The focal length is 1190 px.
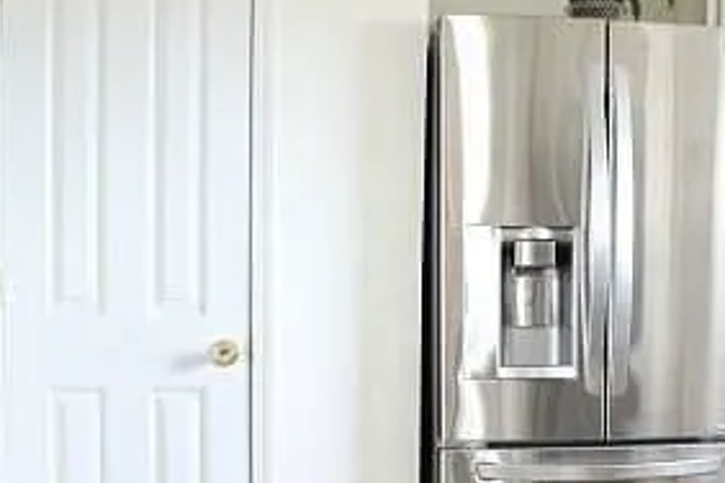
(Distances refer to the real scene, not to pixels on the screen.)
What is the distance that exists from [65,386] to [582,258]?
137cm

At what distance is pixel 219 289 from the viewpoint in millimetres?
3145

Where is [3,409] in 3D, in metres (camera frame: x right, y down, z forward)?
(-0.91, 0.43, 3.13)

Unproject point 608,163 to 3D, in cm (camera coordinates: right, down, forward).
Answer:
(63, -20, 305)

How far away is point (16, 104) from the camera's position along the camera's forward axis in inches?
123

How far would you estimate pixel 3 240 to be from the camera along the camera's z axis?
3129 mm

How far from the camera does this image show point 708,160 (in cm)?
311

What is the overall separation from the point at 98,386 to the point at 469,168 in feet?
3.62

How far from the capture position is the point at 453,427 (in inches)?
120

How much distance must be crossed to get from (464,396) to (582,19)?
3.41ft

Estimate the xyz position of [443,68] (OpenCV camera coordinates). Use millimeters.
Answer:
(209, -441, 3077)

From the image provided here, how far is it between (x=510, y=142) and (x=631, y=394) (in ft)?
2.40

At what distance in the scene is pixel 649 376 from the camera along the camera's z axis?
307 centimetres

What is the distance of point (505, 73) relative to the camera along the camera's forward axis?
10.0ft

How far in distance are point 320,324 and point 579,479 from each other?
0.79 meters

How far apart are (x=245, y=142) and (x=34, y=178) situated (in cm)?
53

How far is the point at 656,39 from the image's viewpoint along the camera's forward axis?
309 cm

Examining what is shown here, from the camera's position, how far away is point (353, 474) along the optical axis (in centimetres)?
315
